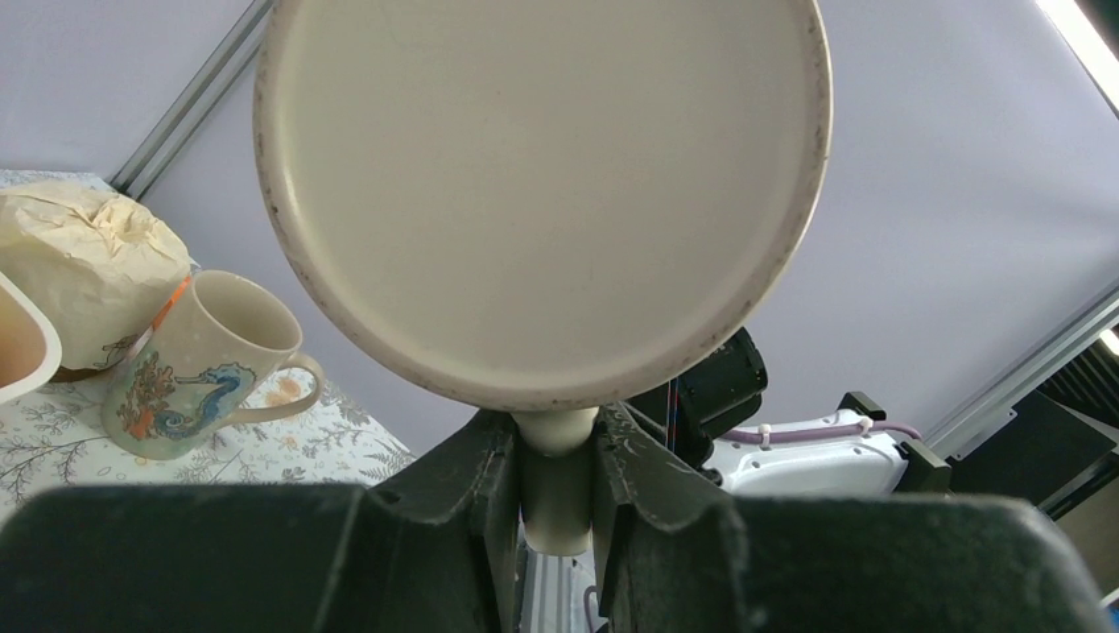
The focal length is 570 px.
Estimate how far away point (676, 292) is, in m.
0.10
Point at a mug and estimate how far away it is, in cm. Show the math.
Location: (227, 336)
Edge pixels: (160, 458), (282, 303)
Span in pixels = √((282 − 160)² + (458 − 303)²) = 197 px
Real span ≈ 15.3 cm
Depth = focal length × real span ÷ span in pixels = 570 × 15.3 ÷ 197 = 44.3 cm
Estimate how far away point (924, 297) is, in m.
0.78
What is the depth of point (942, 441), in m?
0.81
